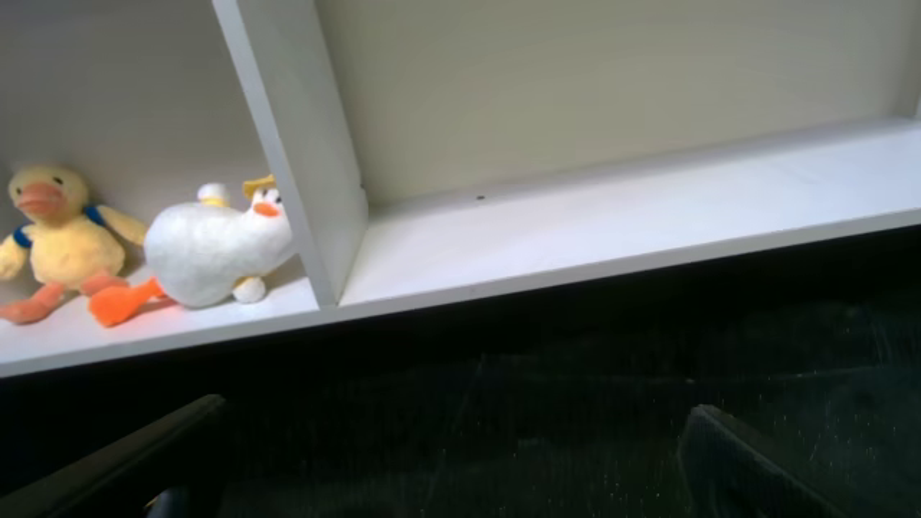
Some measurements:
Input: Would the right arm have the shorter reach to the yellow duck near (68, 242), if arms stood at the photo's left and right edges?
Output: no
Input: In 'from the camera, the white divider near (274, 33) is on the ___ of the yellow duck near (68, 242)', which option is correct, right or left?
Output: right
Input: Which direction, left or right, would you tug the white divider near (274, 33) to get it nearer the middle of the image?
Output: right
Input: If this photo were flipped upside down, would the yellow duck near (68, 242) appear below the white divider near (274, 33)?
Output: no
